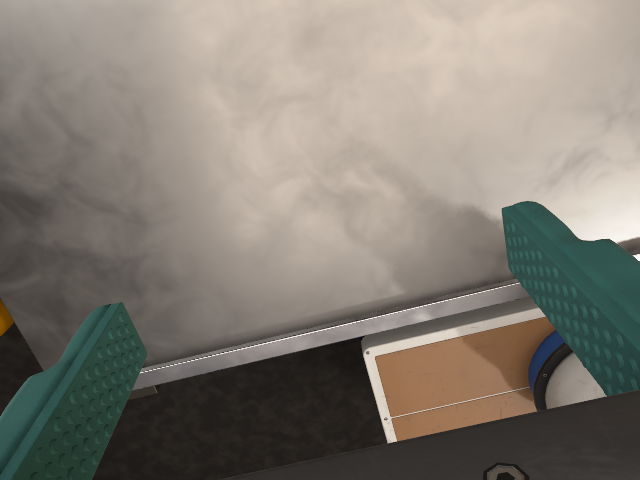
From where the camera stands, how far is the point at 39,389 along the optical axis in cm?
11.8

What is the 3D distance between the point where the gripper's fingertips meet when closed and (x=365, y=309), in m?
0.48

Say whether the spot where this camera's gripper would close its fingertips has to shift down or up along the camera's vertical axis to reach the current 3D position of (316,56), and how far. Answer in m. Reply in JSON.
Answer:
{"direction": "up", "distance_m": 0.193}

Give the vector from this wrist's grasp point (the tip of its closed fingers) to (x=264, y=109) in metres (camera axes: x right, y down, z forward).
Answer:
(-0.055, -0.146, 0.377)

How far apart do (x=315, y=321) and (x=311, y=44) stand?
31.6 centimetres

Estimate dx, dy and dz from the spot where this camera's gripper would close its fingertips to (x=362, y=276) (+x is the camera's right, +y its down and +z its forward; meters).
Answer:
(0.051, 0.030, 0.458)

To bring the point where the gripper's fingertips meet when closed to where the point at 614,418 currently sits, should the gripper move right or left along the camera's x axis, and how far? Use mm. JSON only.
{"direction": "right", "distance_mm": 34}

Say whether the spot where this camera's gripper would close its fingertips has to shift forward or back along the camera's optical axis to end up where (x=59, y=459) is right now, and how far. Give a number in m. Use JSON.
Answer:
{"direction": "back", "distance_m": 0.043}

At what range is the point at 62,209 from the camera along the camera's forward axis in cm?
56.6

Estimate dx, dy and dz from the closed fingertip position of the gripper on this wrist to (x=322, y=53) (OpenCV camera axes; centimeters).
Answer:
(0.4, -19.5, 35.7)

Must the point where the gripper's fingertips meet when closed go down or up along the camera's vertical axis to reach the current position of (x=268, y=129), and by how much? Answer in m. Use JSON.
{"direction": "up", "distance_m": 0.127}

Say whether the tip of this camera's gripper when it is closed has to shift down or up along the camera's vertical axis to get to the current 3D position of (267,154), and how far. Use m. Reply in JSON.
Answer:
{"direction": "up", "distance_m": 0.103}

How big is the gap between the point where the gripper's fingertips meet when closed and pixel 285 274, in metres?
0.46

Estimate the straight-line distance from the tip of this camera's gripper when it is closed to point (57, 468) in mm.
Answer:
77

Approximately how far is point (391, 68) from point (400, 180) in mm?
117

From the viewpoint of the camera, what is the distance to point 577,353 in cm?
11.2

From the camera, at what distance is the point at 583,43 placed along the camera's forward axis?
51.3 cm

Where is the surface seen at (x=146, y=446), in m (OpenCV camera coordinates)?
(-0.604, 0.719, 1.816)

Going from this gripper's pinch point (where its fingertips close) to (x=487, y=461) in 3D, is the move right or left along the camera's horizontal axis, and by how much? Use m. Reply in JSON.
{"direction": "right", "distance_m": 0.020}

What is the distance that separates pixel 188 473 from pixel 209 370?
4.750 ft
